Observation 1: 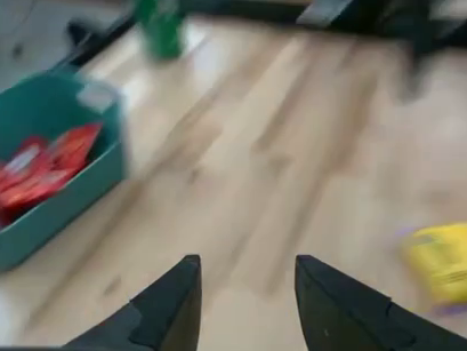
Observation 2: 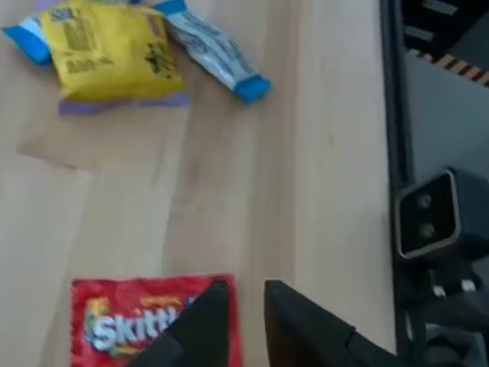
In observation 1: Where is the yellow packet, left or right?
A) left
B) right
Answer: B
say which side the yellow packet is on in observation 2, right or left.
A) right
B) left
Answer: B
